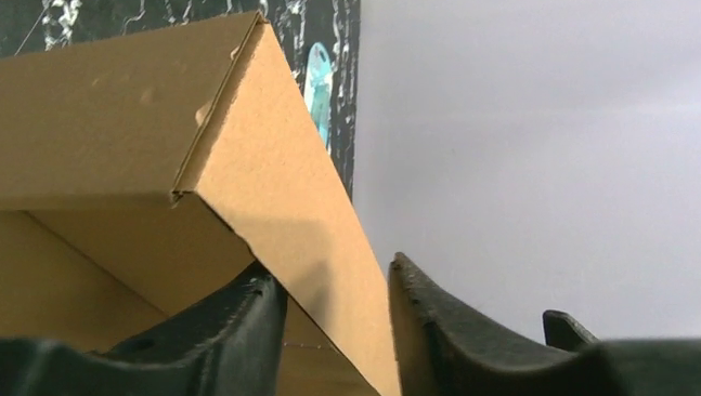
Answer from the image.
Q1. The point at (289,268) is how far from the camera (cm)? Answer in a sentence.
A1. From the viewpoint of this photo, the point at (289,268) is 13.6 centimeters away.

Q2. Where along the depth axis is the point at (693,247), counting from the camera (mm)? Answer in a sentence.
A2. The point at (693,247) is at a depth of 646 millimeters.

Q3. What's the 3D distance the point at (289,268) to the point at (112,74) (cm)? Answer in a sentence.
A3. distance from the point at (289,268) to the point at (112,74) is roughly 7.8 centimeters

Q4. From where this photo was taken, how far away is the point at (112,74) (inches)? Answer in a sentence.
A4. The range from the camera to the point at (112,74) is 5.4 inches.

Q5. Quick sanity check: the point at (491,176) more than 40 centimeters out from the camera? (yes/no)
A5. Yes.

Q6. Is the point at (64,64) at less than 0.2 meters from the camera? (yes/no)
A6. Yes.

